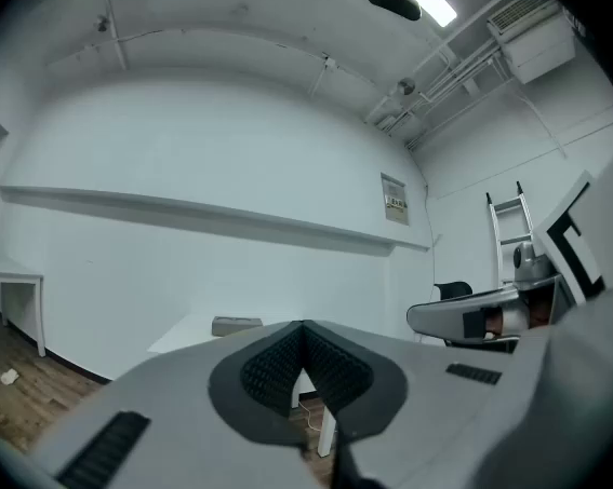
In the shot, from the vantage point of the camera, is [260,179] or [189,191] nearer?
[189,191]

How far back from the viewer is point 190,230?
100.4 centimetres

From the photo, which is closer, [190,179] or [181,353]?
[181,353]

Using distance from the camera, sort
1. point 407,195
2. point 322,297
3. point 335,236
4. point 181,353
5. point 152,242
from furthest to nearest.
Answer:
point 407,195
point 335,236
point 322,297
point 152,242
point 181,353

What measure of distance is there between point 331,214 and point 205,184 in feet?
3.150

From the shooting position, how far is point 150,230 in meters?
0.881

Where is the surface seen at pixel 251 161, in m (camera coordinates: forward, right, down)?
(1.106, -0.411, -0.627)

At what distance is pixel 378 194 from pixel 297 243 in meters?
1.022

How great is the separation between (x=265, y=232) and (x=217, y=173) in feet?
1.825

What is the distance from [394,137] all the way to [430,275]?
2088 mm

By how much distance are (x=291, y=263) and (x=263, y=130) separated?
1.159 meters

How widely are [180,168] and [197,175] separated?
143 millimetres

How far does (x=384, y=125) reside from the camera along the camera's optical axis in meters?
1.892

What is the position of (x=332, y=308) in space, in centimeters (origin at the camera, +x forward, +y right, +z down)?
(133.6, 22.3, 54.5)

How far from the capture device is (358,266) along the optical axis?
1.524 m

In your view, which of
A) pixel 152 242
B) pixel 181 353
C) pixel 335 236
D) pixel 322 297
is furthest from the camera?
pixel 335 236

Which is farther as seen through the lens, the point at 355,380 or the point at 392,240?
the point at 392,240

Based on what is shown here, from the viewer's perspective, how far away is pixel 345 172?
1.464 metres

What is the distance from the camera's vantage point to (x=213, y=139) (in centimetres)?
101.0

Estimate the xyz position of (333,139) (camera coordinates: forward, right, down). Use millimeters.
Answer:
(1493, 284, -1076)

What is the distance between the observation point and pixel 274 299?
115.8 centimetres

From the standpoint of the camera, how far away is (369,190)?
1.554 m

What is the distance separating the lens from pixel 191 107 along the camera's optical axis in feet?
3.155
